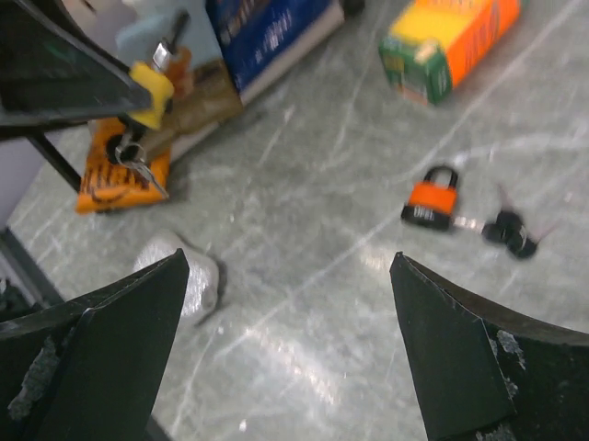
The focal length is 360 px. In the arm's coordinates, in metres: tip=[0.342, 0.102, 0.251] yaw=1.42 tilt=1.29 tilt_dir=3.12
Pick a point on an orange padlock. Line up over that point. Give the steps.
Orange padlock: pixel (432, 205)
Going straight down, the gripper lands at: (403, 321)
Gap right in the picture ≈ 0.043 m
Gap up in the picture ≈ 0.106 m
Picture right, in the arm's axes = (cos(yaw), sin(yaw)) = (cos(1.42), sin(1.42)) = (0.150, 0.989)
Picture up, in the arm's axes = (-sin(yaw), cos(yaw)) = (-0.989, 0.150)
Move = gap right · picture right + gap up · picture up = 0.043 · (0.150, 0.989) + 0.106 · (-0.989, 0.150) = (-0.098, 0.058) m
Goal = tip + move = (0.342, 0.102) + (-0.098, 0.058) = (0.244, 0.160) m
Distance to move = √((-0.098)² + 0.058²) = 0.114 m
Already lined up (within 0.02 m)? 0.114 ≥ 0.02, so no
